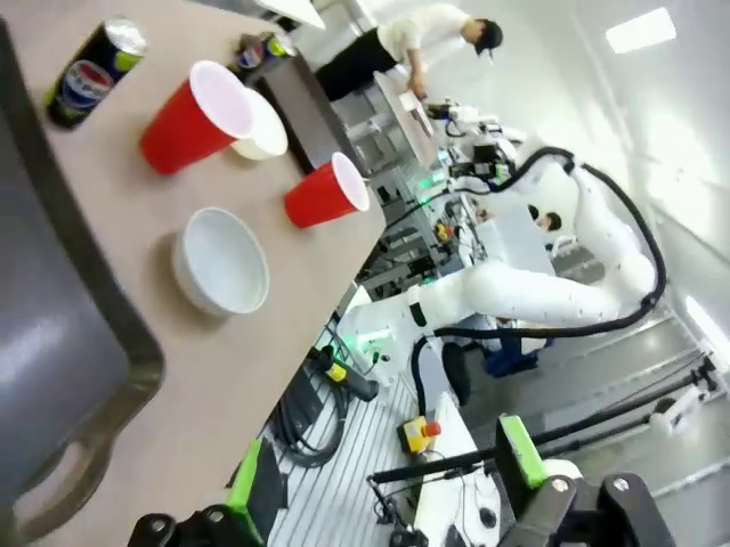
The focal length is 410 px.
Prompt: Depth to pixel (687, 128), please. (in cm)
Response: Around 217.6 cm.

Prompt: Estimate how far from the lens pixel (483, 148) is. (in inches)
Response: Looks like 36.1 in.

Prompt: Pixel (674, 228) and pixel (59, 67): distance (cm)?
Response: Close to 392.3 cm.

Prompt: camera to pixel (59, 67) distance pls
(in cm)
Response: Around 29.7 cm.

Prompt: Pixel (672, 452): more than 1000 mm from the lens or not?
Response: Yes.

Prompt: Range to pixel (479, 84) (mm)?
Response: I'd estimate 3678 mm.

